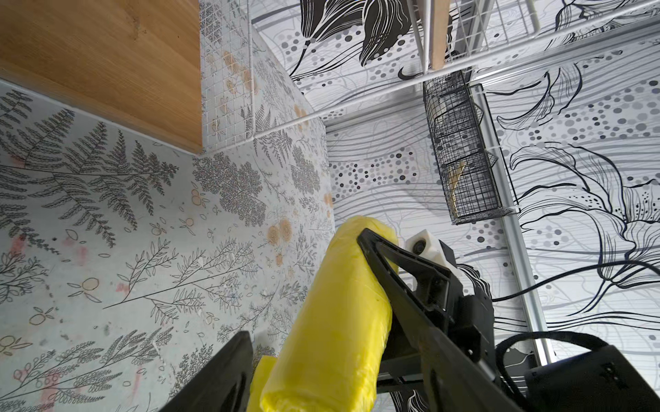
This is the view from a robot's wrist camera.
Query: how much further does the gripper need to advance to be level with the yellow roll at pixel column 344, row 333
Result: That'd be 0.015 metres.
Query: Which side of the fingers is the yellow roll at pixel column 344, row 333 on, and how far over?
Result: From here, 0.005 metres to the right.
